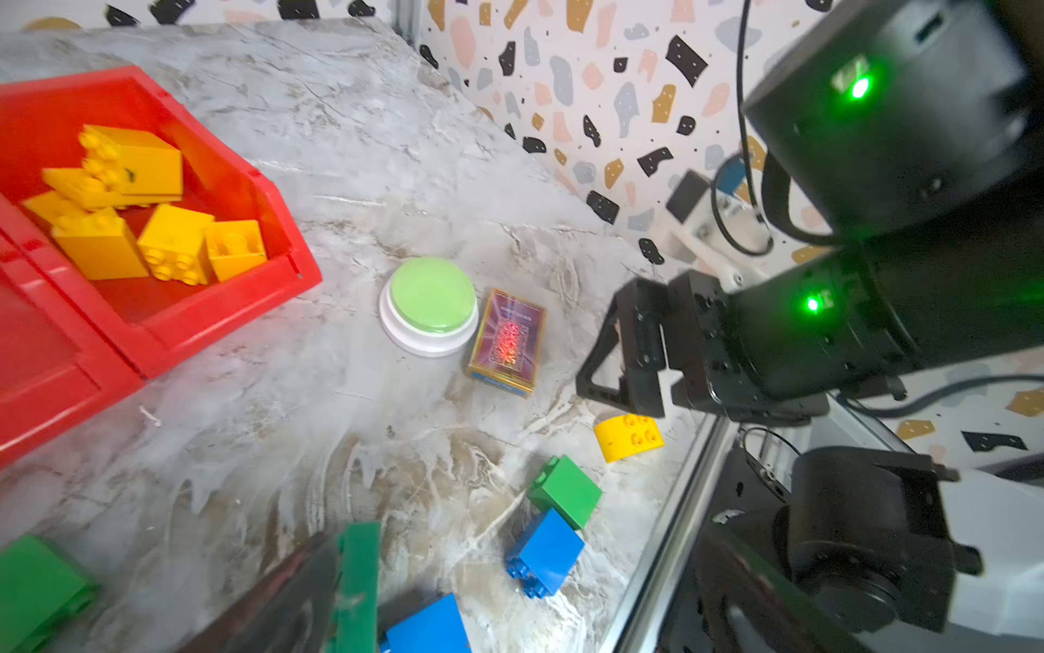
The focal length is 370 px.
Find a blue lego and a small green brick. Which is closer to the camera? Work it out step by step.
Blue lego: at (541, 559), depth ~ 23.5 cm
Small green brick: at (563, 488), depth ~ 26.3 cm
Depths: 23.5 < 26.3
Closer: blue lego
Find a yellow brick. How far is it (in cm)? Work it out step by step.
Location: (172, 246)
Endpoints: (171, 279), (184, 209)
Size in pixels = sqrt((184 - 171)**2 + (279 - 209)**2) = 71 px
Real size ~ 4.8 cm
Depth = focal length * real size / size in pixels = 370 * 4.8 / 71 = 25.0 cm
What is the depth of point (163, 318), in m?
0.217
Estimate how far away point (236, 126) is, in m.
0.370
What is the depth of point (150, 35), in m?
0.393
